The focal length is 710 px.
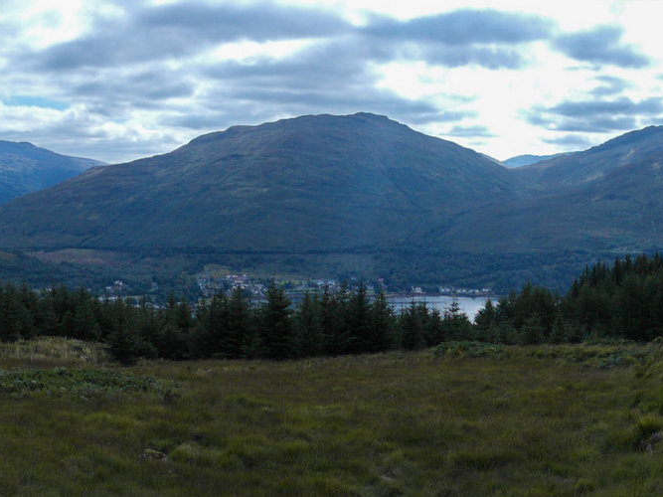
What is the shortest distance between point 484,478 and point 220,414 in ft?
21.2

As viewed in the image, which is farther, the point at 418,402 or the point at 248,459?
the point at 418,402

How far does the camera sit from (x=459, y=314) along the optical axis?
59.1m

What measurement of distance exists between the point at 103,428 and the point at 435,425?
6.73m

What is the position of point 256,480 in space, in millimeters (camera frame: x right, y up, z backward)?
(-1190, -3680, -11161)

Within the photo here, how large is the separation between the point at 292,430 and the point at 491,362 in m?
15.3

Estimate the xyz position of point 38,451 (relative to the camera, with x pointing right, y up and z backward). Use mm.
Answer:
(-4460, -3090, -10649)

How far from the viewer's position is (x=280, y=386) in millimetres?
22179

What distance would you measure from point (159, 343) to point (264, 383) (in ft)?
75.4

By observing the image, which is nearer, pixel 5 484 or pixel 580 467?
pixel 5 484

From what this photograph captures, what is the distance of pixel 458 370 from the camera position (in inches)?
1002

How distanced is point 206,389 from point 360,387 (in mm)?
4863

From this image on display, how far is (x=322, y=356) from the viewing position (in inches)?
1602

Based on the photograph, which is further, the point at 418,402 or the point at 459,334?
the point at 459,334

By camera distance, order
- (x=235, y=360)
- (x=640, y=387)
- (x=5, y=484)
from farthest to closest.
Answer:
(x=235, y=360), (x=640, y=387), (x=5, y=484)

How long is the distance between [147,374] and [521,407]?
11.5 metres

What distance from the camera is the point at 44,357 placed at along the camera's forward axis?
26394 millimetres

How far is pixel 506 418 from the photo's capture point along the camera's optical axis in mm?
15701

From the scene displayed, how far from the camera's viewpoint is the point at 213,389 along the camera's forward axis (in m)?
19.7

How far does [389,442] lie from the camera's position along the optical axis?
13.7 m

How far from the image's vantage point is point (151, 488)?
33.1ft

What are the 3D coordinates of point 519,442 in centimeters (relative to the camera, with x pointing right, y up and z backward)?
(351, -365, -1331)

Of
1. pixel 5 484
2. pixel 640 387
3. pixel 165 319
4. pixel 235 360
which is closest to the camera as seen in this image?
pixel 5 484
